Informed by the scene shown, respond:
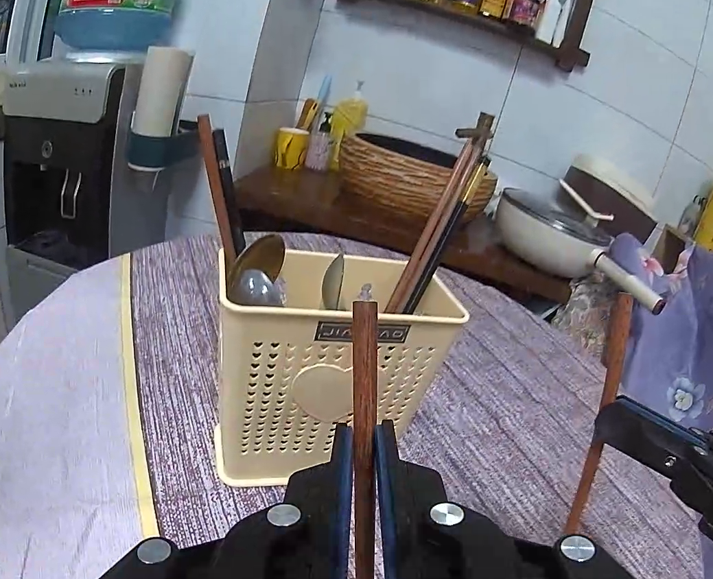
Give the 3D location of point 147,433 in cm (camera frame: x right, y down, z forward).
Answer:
(-16.2, 10.8, 28.1)

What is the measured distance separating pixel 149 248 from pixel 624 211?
1.070 m

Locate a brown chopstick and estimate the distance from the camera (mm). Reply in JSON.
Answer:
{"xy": [364, 387], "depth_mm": 114}

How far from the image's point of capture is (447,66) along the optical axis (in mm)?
1082

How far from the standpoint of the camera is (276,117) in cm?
104.4

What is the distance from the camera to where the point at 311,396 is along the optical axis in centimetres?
23.7

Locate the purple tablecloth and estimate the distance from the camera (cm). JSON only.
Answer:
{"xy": [500, 414], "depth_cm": 40.9}

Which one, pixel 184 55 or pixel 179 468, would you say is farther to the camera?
pixel 184 55

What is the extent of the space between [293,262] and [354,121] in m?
0.975

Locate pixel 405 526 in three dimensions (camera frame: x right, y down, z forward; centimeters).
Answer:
(0.9, 4.6, 7.2)

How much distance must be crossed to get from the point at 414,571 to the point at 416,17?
1293mm

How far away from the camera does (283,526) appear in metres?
0.072

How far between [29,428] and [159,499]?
0.128m

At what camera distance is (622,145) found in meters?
1.082

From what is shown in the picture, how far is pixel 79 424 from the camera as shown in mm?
264

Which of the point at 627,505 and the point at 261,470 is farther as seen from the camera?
the point at 627,505

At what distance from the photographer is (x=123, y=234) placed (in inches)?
30.76

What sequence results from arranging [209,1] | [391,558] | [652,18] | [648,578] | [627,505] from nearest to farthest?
[391,558]
[648,578]
[627,505]
[209,1]
[652,18]

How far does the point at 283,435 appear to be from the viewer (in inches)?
10.09
